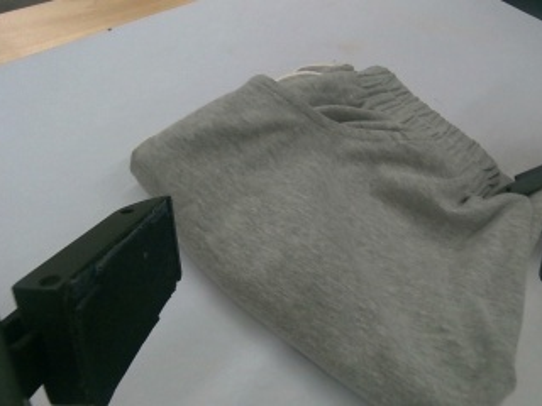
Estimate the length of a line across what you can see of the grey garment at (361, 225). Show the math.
True span: about 20.7 cm
Edges: (198, 110), (516, 334)
Span in pixels = sqrt((516 - 198)^2 + (334 - 110)^2) = 389 px
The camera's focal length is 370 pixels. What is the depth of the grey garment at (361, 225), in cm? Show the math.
Depth = focal length * true span / span in pixels = 370 * 20.7 / 389 = 19.7 cm
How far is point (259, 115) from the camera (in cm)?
21.0
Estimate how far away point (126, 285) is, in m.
0.069
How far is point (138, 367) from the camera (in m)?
0.168
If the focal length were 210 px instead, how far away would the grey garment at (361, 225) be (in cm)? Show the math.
Depth = focal length * true span / span in pixels = 210 * 20.7 / 389 = 11.2 cm
